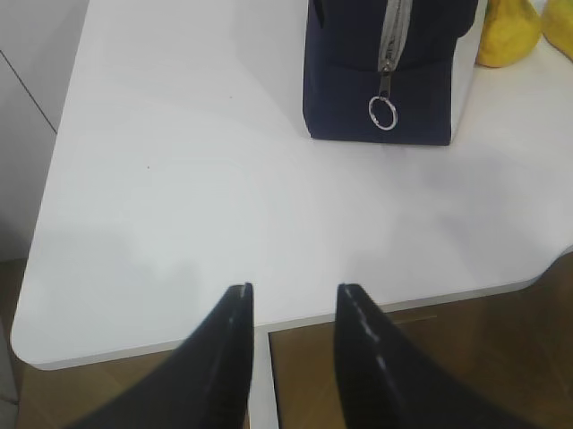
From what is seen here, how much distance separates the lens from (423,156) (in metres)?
0.417

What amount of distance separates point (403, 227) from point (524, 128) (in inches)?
6.58

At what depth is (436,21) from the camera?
321 millimetres

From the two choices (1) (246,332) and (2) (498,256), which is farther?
(2) (498,256)

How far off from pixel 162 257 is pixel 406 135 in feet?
0.788

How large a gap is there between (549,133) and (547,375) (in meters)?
0.838

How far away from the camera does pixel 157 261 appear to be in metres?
0.369

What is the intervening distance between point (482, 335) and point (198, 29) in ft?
3.142

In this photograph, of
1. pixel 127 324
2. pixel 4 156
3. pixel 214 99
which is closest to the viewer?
pixel 127 324

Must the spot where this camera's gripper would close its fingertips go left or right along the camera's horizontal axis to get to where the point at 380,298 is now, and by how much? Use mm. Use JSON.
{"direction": "right", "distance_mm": 71}

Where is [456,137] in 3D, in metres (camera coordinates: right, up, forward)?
(0.164, 0.061, 0.428)

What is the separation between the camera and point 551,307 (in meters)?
1.103

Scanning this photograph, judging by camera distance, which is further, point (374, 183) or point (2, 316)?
point (2, 316)

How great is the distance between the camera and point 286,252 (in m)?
0.368

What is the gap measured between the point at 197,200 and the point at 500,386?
94.4cm

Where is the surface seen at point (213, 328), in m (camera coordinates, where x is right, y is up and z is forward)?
(-0.015, -0.027, 0.091)

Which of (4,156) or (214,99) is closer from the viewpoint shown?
(214,99)

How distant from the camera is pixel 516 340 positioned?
3.505 feet

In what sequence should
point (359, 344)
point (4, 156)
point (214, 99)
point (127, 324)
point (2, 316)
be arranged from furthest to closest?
point (2, 316) → point (4, 156) → point (214, 99) → point (127, 324) → point (359, 344)

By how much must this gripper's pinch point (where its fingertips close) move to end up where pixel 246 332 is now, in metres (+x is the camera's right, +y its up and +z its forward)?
(-0.012, 0.005, -0.019)

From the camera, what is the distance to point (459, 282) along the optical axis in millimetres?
348

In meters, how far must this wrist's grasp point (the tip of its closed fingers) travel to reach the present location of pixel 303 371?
0.933

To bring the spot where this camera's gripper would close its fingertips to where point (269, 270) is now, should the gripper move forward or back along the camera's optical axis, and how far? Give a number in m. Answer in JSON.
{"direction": "forward", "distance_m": 0.240}

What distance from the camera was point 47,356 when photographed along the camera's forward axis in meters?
0.330

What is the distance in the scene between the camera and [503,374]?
3.384 ft

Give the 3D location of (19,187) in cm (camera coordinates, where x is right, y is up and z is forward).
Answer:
(-55.6, 2.7, 92.5)

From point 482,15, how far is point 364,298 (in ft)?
1.151
